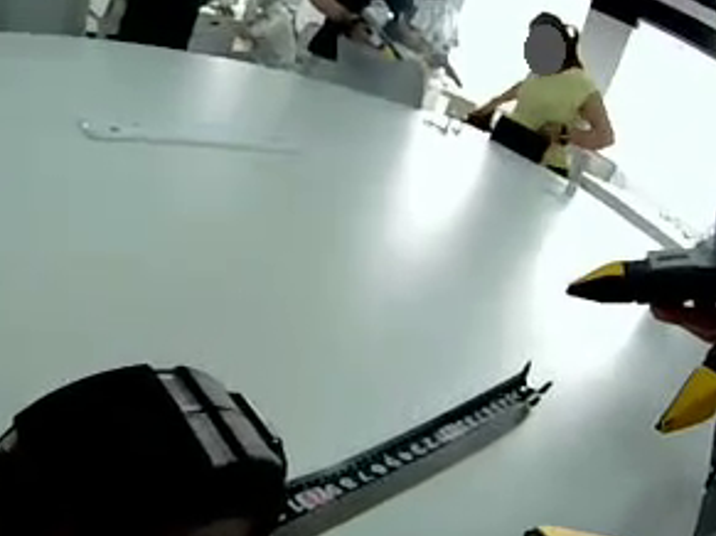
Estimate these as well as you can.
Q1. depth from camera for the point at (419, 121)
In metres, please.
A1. about 1.46 metres

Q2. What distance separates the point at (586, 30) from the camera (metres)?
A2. about 4.80 metres

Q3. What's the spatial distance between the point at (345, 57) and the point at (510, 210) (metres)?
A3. about 0.89 metres

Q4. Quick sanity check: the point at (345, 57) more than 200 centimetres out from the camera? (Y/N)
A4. N

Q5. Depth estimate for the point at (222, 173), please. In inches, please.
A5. about 20 inches

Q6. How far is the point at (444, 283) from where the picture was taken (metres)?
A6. about 0.49 metres

